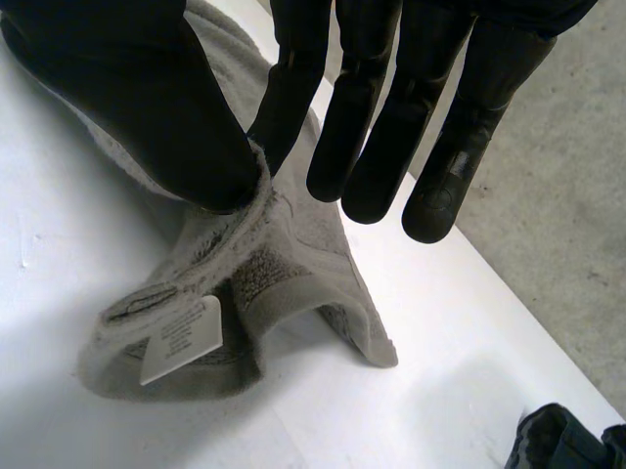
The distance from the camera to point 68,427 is 5.8 inches.
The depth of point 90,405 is 6.2 inches.
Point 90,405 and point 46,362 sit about 1.0 inches from each other.
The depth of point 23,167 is 8.2 inches.
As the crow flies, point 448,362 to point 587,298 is 14.6 inches.
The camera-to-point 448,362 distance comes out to 13.9 inches.
